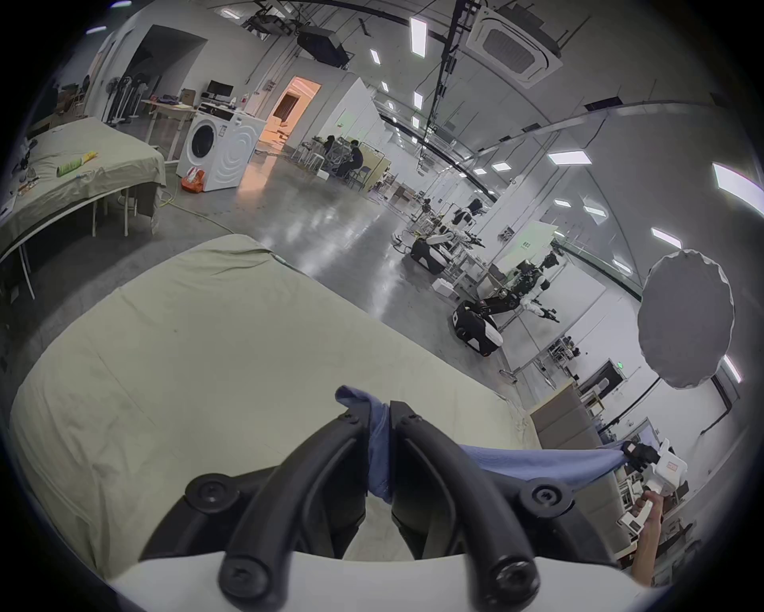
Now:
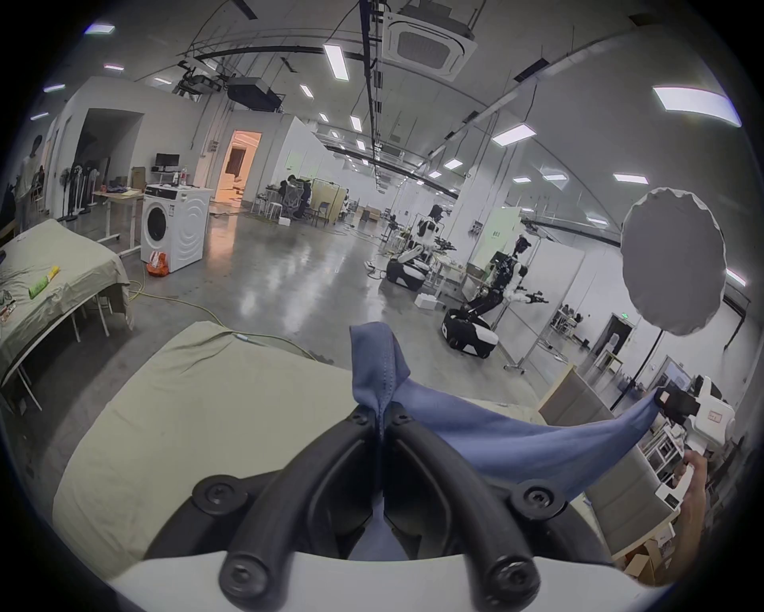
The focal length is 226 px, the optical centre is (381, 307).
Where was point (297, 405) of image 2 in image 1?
[327, 336]
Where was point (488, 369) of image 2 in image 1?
[485, 368]
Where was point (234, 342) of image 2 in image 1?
[271, 262]
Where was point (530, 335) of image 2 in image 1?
[532, 349]
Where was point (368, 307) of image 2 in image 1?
[388, 276]
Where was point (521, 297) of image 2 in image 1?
[535, 309]
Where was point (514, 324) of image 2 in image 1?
[519, 334]
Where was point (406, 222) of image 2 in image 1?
[438, 209]
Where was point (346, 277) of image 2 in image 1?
[372, 242]
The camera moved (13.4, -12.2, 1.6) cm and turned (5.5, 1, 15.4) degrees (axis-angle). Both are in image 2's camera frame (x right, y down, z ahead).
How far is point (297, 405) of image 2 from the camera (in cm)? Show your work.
Same point in image 1: (327, 336)
Lens distortion: too large to triangulate
Estimated depth ≈ 68.1 cm
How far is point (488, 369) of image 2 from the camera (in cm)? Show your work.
Same point in image 1: (485, 368)
Lens distortion: too large to triangulate
Estimated depth ≈ 242.5 cm
